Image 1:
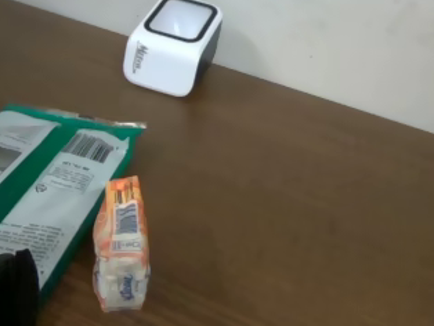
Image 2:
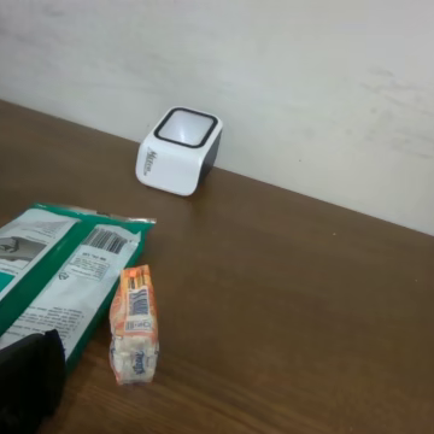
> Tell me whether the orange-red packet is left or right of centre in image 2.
left
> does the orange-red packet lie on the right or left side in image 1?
left
